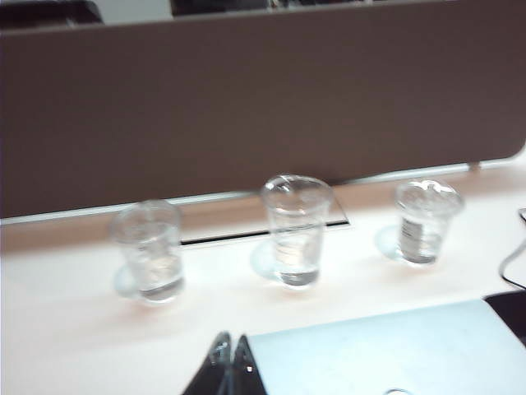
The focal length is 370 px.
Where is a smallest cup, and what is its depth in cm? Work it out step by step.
Position in the image: (428, 203)
Edge pixels: (428, 180), (433, 261)
Size in pixels = sqrt((433 - 428)^2 + (261 - 180)^2) = 81 px
Real size ≈ 12.2 cm
Distance = focal length * real size / size in pixels = 370 * 12.2 / 81 = 55.7 cm
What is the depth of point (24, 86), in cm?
59.7
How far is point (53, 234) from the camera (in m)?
0.703
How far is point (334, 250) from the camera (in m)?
0.608
